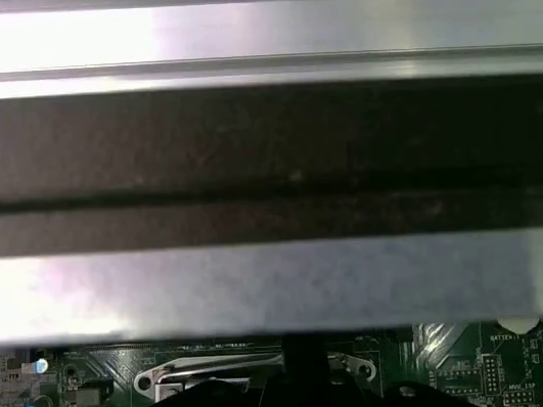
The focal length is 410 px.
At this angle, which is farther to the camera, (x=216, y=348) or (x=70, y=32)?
(x=70, y=32)

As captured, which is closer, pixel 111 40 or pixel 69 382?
pixel 69 382

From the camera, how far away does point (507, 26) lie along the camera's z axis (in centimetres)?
21.0

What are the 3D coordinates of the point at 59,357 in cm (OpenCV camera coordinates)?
(-9.1, 6.6, 17.6)

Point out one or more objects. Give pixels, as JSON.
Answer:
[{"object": "bracket", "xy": [262, 377]}, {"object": "case wall", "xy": [281, 157]}]

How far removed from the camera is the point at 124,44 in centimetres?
21.0

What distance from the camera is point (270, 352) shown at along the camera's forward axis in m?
0.175

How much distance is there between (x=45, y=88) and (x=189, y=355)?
15.4 centimetres

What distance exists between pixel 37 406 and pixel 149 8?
7.59 inches

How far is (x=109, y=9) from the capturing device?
210 millimetres

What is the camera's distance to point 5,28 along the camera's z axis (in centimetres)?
21.0

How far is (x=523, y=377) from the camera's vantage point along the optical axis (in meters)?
0.174

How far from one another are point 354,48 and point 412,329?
5.57 inches

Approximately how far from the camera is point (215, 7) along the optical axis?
0.691ft

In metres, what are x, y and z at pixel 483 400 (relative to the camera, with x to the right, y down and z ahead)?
(0.091, 0.085, 0.174)

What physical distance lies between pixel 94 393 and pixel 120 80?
0.148 m

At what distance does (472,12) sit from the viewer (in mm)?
210

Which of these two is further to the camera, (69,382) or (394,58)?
(394,58)
